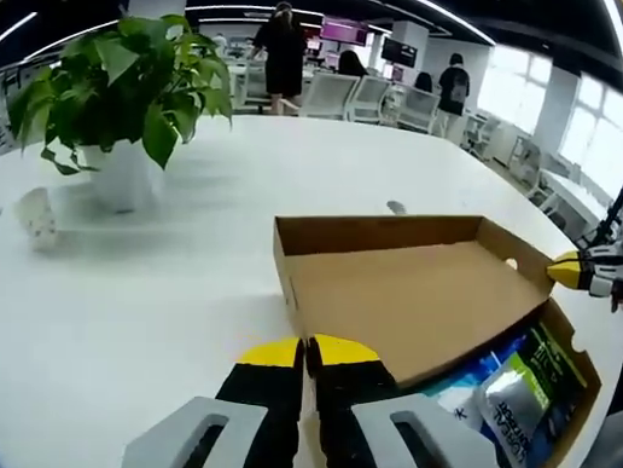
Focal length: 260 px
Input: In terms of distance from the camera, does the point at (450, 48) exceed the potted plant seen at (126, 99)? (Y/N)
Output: Y.
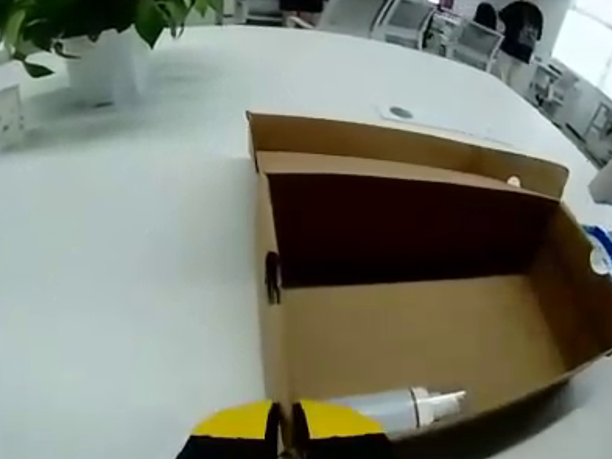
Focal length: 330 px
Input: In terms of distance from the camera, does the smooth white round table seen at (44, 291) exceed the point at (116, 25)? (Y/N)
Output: N.
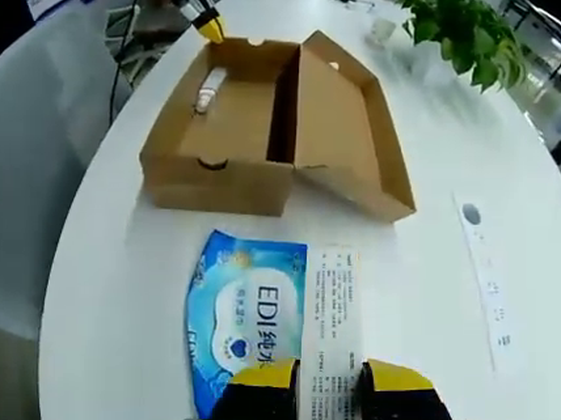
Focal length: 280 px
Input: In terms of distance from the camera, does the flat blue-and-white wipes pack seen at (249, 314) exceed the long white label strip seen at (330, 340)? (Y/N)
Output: Y.
